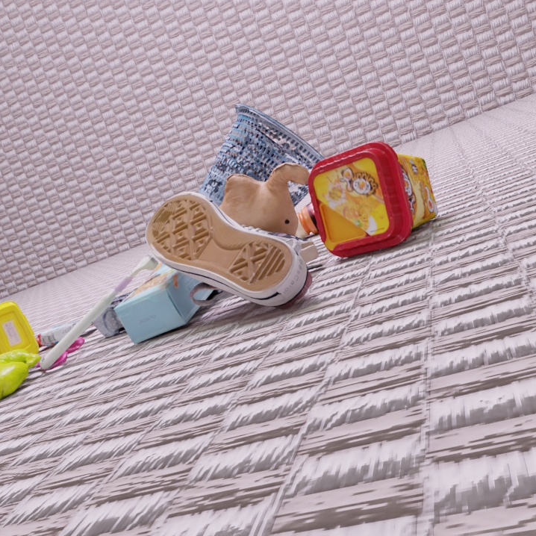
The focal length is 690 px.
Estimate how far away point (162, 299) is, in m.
0.810
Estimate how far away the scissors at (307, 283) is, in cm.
84.6
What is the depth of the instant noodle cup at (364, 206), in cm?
79.0
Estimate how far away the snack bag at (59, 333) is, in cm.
103.5
